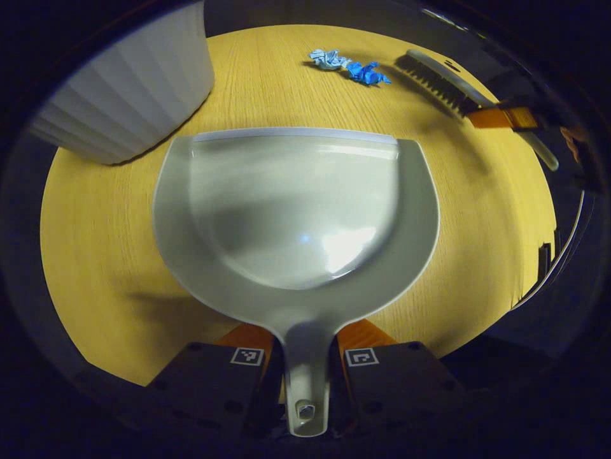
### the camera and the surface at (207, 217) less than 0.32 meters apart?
yes

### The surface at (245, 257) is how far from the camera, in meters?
around 0.144 meters

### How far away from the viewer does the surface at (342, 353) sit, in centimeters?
around 7.6 centimeters

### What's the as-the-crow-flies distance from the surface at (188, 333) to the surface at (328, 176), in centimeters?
around 21.3 centimeters

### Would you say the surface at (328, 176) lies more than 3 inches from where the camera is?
yes

